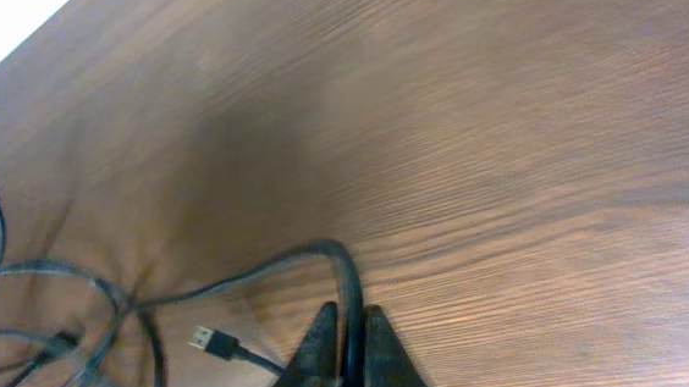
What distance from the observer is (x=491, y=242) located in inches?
8.53

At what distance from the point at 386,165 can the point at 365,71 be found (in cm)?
6.8

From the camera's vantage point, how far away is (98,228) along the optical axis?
0.392 metres

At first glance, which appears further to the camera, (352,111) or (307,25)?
(307,25)

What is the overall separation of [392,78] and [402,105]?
0.80 inches

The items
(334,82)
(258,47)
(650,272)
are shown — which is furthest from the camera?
(258,47)

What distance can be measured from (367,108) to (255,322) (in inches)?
6.72

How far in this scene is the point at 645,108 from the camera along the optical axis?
0.189 metres

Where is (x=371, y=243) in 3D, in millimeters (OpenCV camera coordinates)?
(18, 31, 251)

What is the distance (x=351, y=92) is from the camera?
0.272 metres

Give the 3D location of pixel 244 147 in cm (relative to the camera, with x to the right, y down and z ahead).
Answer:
(-7.8, -3.7, 31.4)

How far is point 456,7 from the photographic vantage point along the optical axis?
9.55 inches

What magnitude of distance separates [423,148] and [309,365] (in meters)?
0.194

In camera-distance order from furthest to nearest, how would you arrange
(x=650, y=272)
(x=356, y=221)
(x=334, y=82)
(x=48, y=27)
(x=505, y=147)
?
(x=48, y=27) > (x=334, y=82) > (x=356, y=221) > (x=505, y=147) > (x=650, y=272)

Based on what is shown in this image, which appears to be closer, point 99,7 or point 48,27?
point 99,7

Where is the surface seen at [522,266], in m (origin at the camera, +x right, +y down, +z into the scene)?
(0.095, 0.039, 0.208)

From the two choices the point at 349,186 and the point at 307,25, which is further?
the point at 307,25

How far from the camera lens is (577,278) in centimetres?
19.5

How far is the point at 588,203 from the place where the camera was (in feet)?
0.645

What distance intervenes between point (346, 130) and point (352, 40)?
2.56 inches

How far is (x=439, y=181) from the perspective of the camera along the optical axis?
0.235 meters

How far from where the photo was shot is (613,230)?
19.0 cm

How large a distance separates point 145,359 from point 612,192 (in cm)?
36.1
